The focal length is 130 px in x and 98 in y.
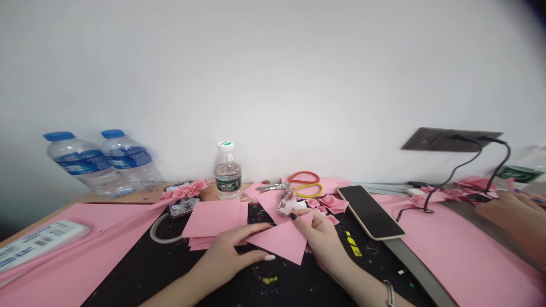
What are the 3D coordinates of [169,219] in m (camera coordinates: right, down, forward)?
(-0.233, 0.198, 0.304)

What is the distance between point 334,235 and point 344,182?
0.241 metres

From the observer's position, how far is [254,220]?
327 mm

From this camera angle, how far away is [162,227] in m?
0.292

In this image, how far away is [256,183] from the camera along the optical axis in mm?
449

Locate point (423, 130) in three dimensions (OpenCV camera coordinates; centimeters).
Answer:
(39.9, -8.2, 35.6)

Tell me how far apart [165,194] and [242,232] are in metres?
0.241

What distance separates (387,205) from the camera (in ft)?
1.203

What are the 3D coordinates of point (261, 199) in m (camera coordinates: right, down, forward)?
(-0.034, 0.172, 0.385)

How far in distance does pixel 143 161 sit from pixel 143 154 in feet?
0.085

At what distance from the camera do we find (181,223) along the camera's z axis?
29.9 cm

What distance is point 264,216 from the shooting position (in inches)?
13.19

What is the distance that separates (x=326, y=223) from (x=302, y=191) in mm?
176

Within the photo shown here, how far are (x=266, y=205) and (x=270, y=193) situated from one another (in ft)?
0.175

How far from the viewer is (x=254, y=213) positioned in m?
0.342

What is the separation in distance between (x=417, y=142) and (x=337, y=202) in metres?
0.321

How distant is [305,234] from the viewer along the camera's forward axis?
0.230 metres

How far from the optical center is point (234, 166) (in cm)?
32.0
